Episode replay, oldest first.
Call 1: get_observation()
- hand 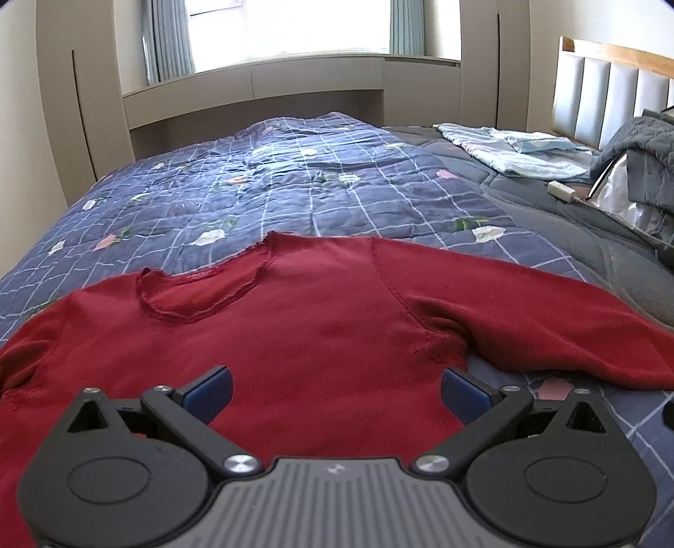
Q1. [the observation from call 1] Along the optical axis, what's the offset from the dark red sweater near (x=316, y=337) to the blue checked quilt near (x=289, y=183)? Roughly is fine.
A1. Around 31 centimeters

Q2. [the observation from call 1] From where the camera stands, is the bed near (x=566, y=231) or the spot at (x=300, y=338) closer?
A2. The spot at (x=300, y=338)

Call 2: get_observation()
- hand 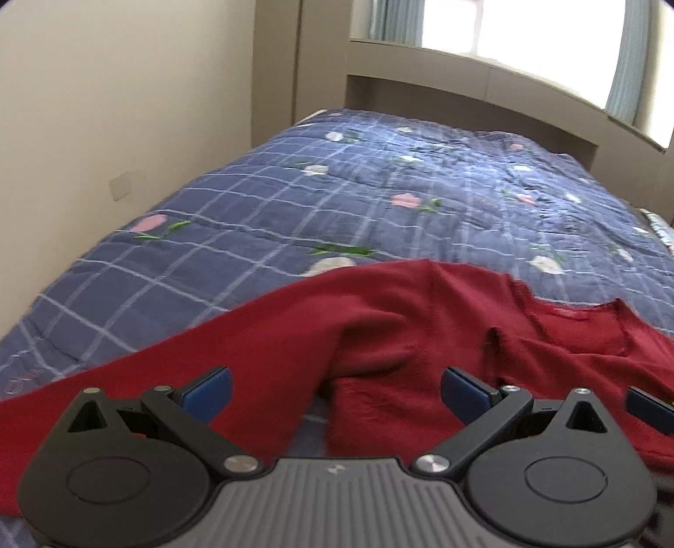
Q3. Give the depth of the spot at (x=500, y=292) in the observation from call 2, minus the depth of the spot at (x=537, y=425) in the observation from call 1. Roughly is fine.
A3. 21 centimeters

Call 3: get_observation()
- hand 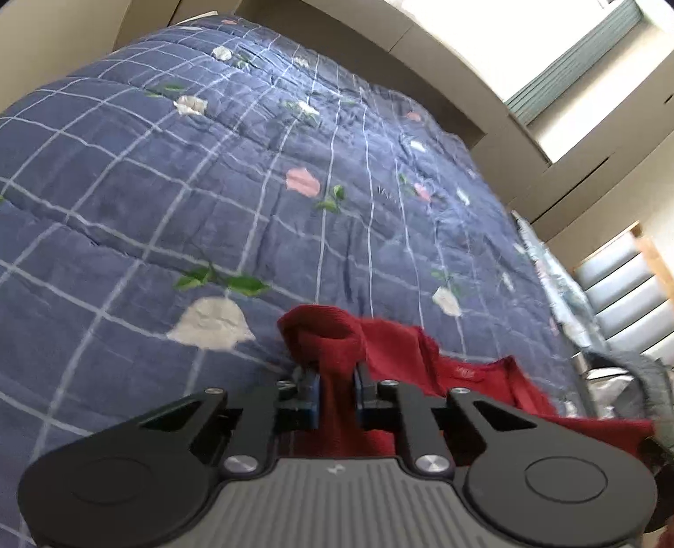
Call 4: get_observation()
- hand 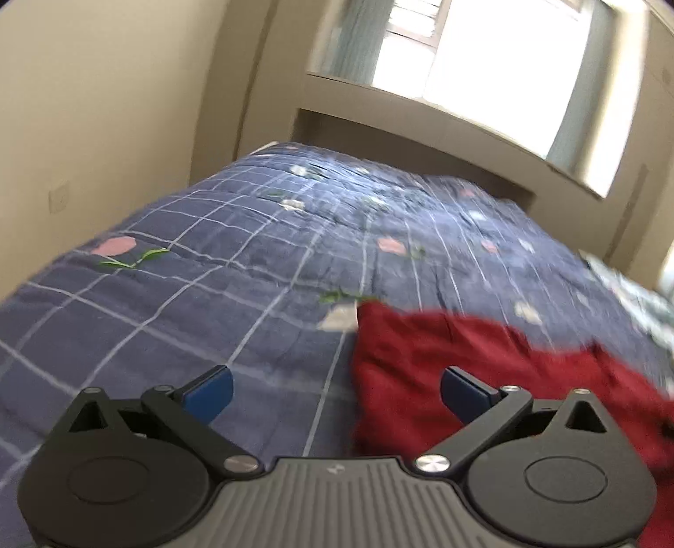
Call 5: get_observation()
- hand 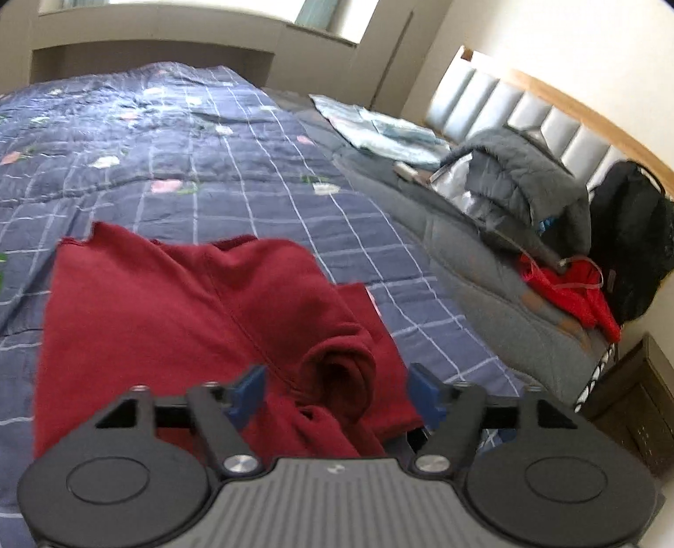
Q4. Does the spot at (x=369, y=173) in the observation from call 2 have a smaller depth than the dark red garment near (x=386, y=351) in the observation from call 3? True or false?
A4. False

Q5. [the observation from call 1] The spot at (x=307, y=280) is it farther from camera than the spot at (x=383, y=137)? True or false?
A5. False

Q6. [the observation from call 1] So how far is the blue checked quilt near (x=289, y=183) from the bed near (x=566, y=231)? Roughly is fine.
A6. Around 48 centimeters

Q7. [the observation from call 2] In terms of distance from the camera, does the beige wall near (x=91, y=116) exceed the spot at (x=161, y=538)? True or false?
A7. True

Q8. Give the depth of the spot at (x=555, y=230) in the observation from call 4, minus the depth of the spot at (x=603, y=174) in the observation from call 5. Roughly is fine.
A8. 71 centimeters

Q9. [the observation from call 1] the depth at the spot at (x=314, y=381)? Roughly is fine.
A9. Around 20 centimeters

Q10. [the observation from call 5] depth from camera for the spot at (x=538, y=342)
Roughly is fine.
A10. Around 45 centimeters

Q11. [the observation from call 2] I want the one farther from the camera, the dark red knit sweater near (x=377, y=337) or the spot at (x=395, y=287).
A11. The spot at (x=395, y=287)

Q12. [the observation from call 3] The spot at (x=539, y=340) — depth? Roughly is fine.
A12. Around 50 centimeters

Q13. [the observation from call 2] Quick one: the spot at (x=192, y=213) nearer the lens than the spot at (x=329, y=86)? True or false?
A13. True

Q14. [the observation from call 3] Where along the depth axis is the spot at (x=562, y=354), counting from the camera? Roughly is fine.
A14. Around 55 centimeters

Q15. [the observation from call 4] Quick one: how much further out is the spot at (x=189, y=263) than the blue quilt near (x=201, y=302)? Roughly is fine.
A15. Around 4 centimeters

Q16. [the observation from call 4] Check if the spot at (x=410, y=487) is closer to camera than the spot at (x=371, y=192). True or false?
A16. True

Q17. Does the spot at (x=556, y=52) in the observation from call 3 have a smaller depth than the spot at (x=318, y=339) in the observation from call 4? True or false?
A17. False

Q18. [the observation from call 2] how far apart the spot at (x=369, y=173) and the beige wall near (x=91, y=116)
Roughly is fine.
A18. Around 96 centimeters

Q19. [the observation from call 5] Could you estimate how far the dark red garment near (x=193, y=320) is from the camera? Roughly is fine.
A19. Around 20 centimeters

